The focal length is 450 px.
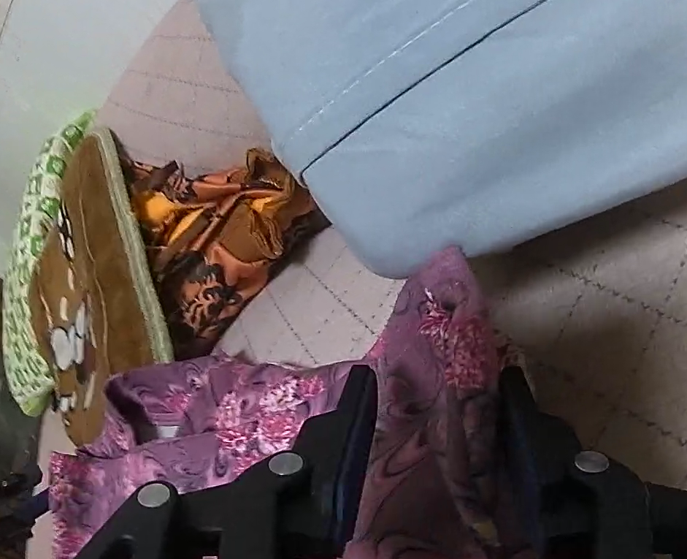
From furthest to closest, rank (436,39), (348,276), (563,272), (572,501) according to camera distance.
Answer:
(348,276), (563,272), (436,39), (572,501)

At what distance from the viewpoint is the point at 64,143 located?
619 millimetres

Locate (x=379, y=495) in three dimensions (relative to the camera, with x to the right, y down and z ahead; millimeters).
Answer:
(7, 52, 99)

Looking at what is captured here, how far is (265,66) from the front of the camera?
0.12 m

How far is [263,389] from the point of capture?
231mm

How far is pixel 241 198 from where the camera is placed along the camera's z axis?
307mm

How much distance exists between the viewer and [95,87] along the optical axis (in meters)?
0.61

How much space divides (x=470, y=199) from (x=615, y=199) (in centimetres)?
3.5

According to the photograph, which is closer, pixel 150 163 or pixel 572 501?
pixel 572 501

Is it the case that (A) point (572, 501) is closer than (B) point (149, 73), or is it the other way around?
(A) point (572, 501)

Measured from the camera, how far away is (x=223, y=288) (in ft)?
1.06

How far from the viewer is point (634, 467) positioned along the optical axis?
0.336 feet

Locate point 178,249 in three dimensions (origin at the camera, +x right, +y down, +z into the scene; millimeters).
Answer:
(-125, -21, 322)

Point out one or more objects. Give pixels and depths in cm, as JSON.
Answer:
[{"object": "orange patterned cloth", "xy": [223, 236], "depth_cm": 31.4}, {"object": "pale blue fabric", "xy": [529, 17], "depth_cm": 8.2}]

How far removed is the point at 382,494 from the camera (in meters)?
0.10

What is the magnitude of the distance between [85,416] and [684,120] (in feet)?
1.73

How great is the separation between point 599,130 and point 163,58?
33.2cm

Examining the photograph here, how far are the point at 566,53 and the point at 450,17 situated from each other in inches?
1.10
